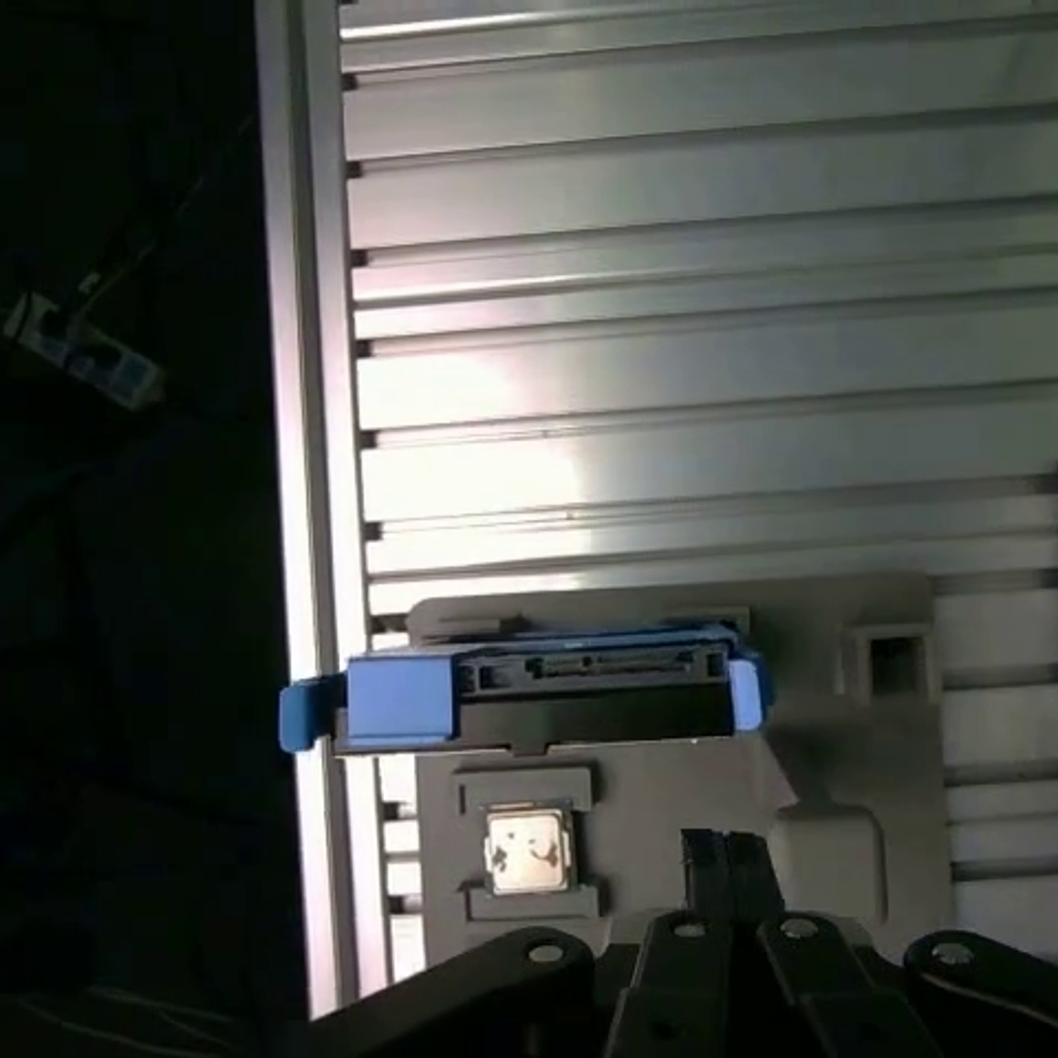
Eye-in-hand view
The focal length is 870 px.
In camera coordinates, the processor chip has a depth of 0.348 metres.
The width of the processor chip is 0.034 metres.
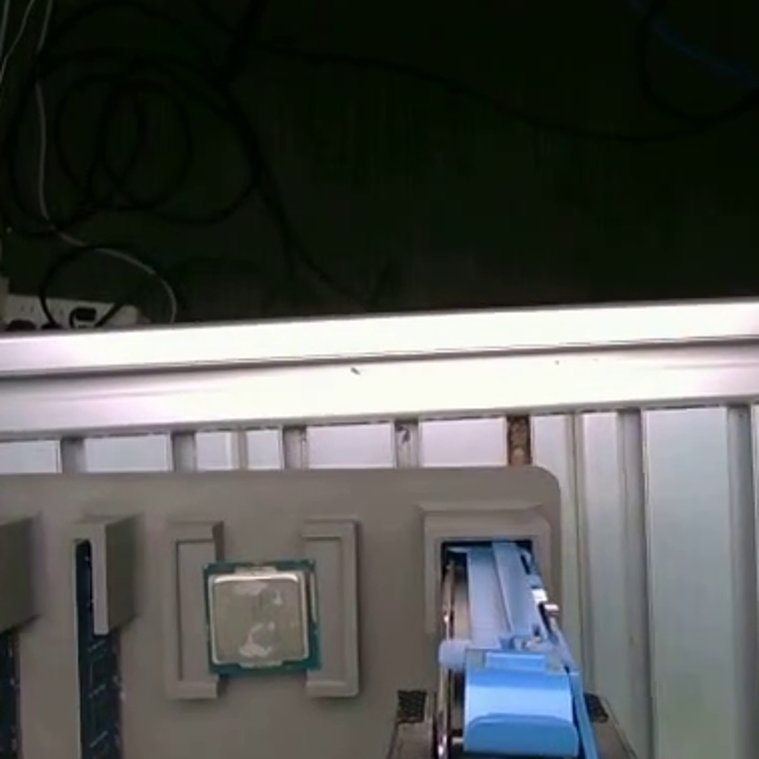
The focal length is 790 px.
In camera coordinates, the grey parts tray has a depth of 0.277 metres.
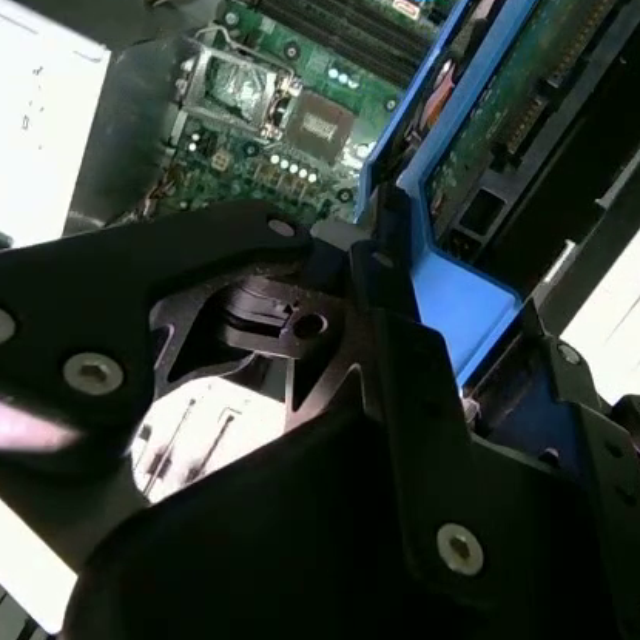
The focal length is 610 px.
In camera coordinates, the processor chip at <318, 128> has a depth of 0.432 metres.
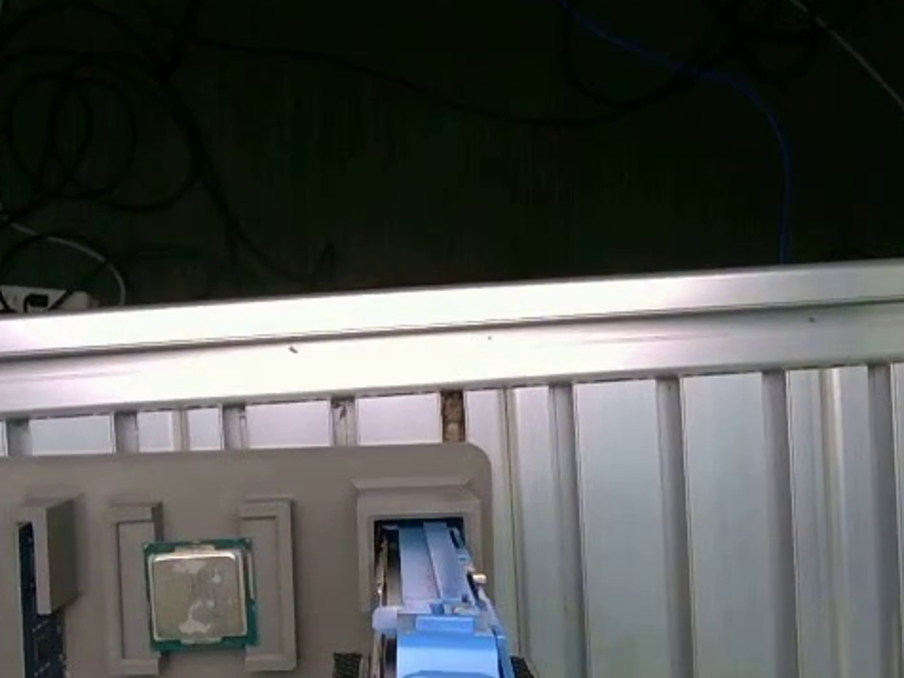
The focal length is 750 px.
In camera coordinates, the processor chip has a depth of 0.257 metres.
